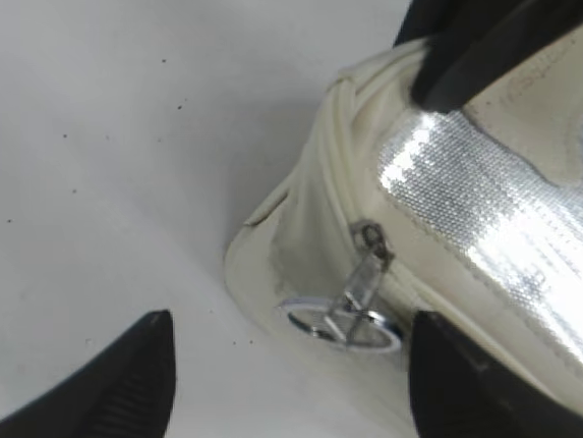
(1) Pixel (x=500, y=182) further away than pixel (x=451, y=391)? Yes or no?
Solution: yes
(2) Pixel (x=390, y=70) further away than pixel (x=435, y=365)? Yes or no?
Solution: yes
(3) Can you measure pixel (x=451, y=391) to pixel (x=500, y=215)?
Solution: about 0.066 m
